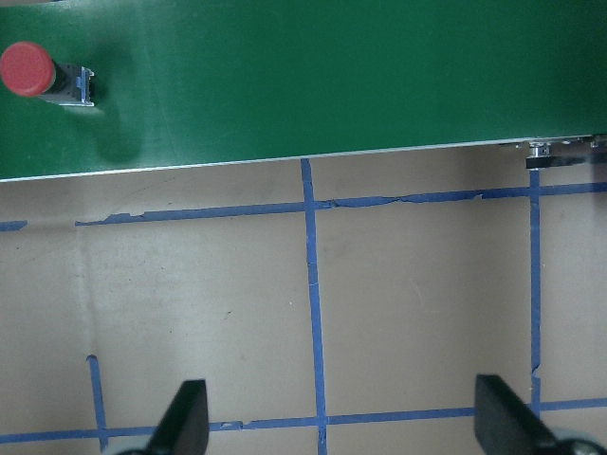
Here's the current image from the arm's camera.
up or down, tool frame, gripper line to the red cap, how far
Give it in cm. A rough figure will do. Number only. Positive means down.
-16
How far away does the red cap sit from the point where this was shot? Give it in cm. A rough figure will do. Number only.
31
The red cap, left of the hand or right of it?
left
